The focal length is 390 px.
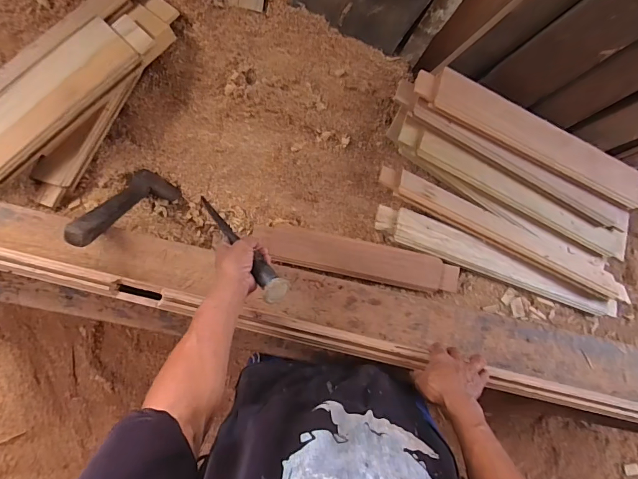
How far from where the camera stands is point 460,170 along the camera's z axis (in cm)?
98.8

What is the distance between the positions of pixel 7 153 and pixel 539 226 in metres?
1.258

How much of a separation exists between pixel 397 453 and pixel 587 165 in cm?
94.5

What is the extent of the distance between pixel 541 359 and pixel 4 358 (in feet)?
5.127

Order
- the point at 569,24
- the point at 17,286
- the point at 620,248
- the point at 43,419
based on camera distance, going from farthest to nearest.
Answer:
1. the point at 43,419
2. the point at 620,248
3. the point at 569,24
4. the point at 17,286

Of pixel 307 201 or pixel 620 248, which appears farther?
pixel 620 248

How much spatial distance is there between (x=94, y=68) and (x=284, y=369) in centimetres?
73.9

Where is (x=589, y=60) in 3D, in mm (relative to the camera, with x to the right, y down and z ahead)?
(583, -386, 854)

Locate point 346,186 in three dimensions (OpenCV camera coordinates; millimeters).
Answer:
(69, -133, 967)

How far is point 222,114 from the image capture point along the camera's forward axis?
0.941 meters

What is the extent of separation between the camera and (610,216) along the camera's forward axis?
104.2 cm

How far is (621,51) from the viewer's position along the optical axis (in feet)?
2.766

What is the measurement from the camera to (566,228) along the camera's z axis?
3.381 ft

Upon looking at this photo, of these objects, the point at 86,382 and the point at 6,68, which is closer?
the point at 6,68

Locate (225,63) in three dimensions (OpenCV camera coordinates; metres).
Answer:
(-0.228, -0.429, 0.930)

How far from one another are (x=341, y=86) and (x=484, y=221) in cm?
49.6

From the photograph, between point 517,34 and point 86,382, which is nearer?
point 517,34

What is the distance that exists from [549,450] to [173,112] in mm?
1630

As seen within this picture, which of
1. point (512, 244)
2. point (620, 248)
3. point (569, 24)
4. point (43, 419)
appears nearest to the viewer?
point (569, 24)

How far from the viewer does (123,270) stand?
0.727 metres

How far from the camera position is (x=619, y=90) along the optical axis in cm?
90.3

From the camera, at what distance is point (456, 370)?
625mm

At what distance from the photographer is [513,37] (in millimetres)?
863
